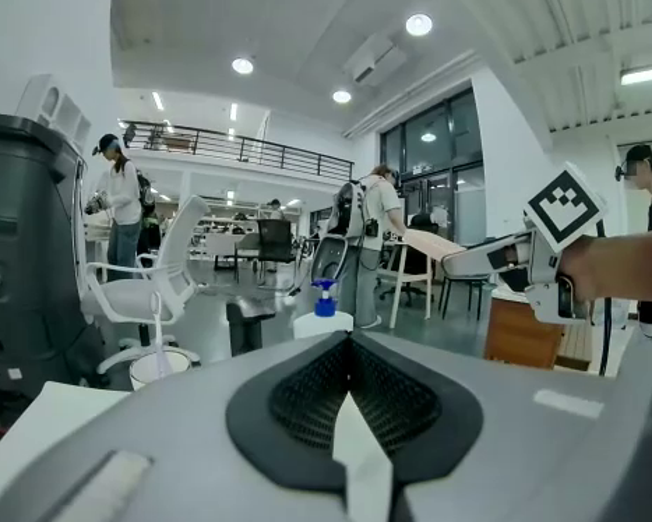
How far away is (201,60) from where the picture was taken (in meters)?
3.596

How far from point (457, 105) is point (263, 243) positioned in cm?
535.3

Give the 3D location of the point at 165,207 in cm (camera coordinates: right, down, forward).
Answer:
(-547.8, -165.6, 615.9)

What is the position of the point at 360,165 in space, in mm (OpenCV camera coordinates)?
(1170, -3268, 6660)

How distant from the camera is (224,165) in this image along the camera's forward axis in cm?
495.7

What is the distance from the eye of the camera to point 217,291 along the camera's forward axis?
8.274 feet

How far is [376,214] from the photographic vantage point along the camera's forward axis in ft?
5.232

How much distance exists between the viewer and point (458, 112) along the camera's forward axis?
368.9cm

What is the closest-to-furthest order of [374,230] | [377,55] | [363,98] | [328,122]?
[374,230], [377,55], [363,98], [328,122]

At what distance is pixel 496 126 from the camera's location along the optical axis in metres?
2.763

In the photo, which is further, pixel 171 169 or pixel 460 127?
pixel 171 169

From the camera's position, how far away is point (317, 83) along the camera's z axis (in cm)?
481.8

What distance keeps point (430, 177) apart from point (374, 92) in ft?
10.706

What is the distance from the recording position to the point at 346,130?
254.06 inches

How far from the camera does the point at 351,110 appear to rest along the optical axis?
599.1cm

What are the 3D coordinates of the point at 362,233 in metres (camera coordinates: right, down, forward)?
(0.278, -0.208, 1.590)

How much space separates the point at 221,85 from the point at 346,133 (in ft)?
14.027

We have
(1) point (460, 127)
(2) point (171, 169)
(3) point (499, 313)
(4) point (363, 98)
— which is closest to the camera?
(3) point (499, 313)

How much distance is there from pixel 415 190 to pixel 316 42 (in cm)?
452.1

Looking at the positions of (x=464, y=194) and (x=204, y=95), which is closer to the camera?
(x=464, y=194)

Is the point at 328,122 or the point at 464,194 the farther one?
the point at 328,122

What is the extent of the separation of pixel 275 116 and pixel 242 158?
1827mm

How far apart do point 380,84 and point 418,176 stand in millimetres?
3113
